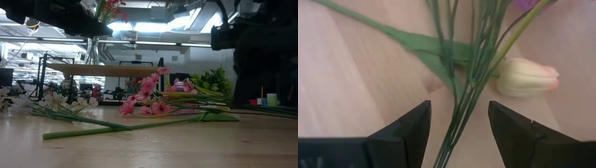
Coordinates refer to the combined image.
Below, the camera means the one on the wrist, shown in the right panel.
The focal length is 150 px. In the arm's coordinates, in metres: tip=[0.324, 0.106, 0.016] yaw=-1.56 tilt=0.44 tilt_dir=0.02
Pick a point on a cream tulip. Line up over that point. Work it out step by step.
Cream tulip: pixel (527, 76)
Going straight down, the gripper lands at: (458, 106)
Gap right in the picture ≈ 0.052 m
Gap up in the picture ≈ 0.024 m
Picture right, in the arm's axes = (cos(yaw), sin(yaw)) = (cos(-1.56), sin(-1.56)) = (0.011, -1.000)
Picture up, in the arm's axes = (-sin(yaw), cos(yaw)) = (1.000, 0.011)
Move = gap right · picture right + gap up · picture up = 0.052 · (0.011, -1.000) + 0.024 · (1.000, 0.011) = (0.025, -0.052) m
Target = tip + move = (0.324, 0.106) + (0.025, -0.052) = (0.349, 0.054) m
Length of the move = √(0.025² + (-0.052)²) = 0.058 m
Lined up to begin with (within 0.02 m)? 0.058 ≥ 0.02, so no
